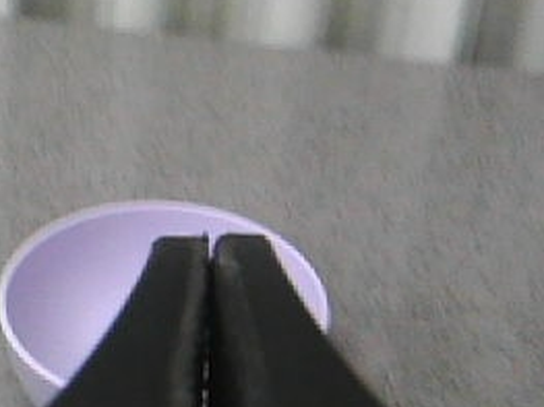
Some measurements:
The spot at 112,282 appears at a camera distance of 472 mm.
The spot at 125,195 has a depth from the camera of 587 mm.
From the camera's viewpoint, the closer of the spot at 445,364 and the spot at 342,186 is the spot at 445,364.
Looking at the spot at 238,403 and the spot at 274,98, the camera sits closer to the spot at 238,403.
